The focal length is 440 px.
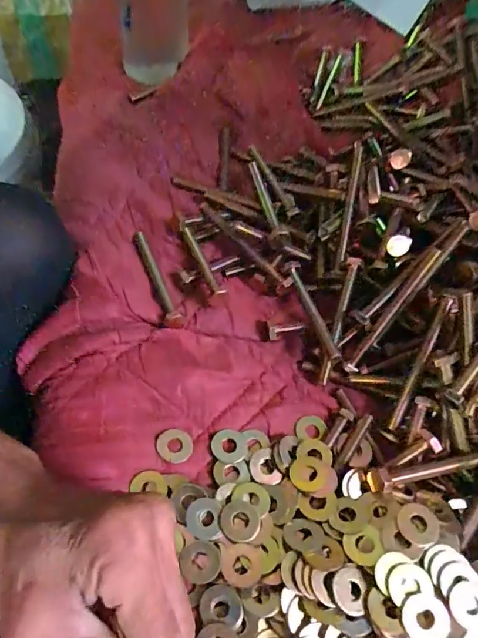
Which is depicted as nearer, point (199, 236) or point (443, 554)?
point (443, 554)

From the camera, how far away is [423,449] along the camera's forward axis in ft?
0.962

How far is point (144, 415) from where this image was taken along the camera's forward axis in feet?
0.977

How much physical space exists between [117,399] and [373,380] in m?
0.190

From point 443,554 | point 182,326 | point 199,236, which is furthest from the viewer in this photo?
point 199,236

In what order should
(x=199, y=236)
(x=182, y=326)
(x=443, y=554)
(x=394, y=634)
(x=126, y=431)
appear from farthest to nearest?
(x=199, y=236)
(x=182, y=326)
(x=126, y=431)
(x=443, y=554)
(x=394, y=634)

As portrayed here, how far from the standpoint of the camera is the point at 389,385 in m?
0.333

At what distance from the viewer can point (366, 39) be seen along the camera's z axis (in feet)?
2.026

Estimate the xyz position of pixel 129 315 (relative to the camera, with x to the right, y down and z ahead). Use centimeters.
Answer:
(-8.4, -0.1, 32.8)

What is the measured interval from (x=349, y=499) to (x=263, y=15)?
55.4cm

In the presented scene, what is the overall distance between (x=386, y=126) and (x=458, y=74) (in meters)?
0.131

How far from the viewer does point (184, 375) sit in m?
0.310

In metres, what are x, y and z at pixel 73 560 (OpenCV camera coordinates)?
(-0.062, 0.091, 0.149)

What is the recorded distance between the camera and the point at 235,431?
0.991ft

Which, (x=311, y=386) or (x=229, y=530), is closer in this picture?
(x=229, y=530)

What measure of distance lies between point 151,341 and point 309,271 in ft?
0.501

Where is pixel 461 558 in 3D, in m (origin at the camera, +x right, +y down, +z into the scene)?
(0.128, 0.140, 0.251)

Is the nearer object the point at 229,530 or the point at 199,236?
the point at 229,530

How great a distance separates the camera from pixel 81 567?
0.150 m

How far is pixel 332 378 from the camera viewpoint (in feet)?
1.112

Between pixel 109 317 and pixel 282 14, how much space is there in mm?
475

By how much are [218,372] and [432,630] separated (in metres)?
0.197

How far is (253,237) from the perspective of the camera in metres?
0.379
